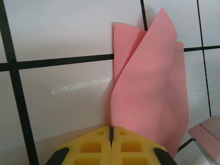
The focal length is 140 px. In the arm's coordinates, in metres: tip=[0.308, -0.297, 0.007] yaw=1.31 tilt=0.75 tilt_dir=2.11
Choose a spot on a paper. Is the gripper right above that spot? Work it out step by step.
Paper: pixel (151, 89)
Where the gripper would land: (109, 131)
Offset right in the picture ~ 0.035 m
Offset up in the picture ~ 0.030 m
Picture right, in the arm's axes = (cos(yaw), sin(yaw)) = (cos(1.31), sin(1.31)) = (0.258, 0.966)
Picture up, in the arm's axes = (-sin(yaw), cos(yaw)) = (-0.966, 0.258)
Move = offset right * picture right + offset up * picture up = 0.035 * (0.258, 0.966) + 0.030 * (-0.966, 0.258) = (-0.020, 0.042) m
New position = tip + move = (0.308, -0.297) + (-0.020, 0.042) = (0.288, -0.255) m
Distance to move = sqrt((-0.020)**2 + 0.042**2) = 0.047 m
Lined up (within 0.02 m)? 0.047 >= 0.02, so no
